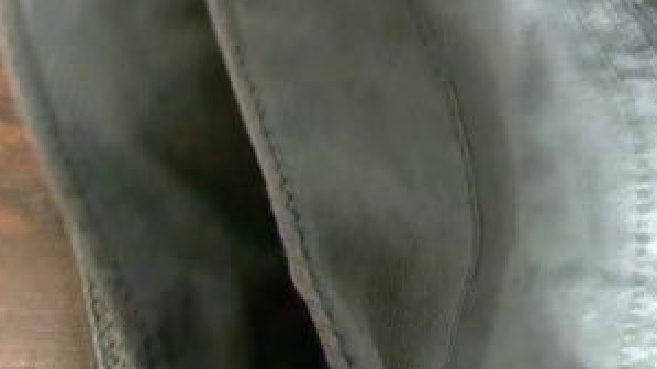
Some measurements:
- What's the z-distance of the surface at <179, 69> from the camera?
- 0.151 metres from the camera.
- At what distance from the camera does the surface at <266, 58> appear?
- Roughly 0.145 metres from the viewpoint.
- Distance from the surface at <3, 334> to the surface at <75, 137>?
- That's roughly 0.042 metres.
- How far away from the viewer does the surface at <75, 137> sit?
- I'd estimate 0.147 metres.
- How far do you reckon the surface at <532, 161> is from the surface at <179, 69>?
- Estimated: 0.084 metres.
